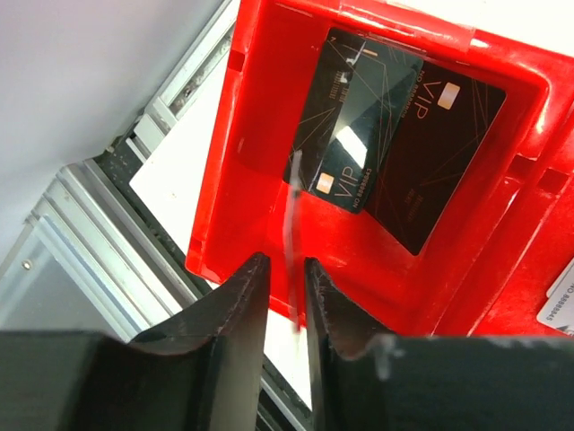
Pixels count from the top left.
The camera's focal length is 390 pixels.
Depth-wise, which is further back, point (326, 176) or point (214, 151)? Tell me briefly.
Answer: I'd go with point (326, 176).
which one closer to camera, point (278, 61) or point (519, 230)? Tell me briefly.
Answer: The nearer one is point (519, 230).
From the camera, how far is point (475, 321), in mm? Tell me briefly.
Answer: Around 145 mm.
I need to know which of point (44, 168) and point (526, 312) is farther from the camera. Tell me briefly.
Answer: Point (44, 168) is the more distant one.
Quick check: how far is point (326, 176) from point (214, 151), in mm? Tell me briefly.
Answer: Close to 82 mm.
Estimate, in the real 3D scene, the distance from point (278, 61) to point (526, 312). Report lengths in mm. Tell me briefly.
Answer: Roughly 187 mm.
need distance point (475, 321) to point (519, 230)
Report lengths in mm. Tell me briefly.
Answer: They're about 39 mm apart.
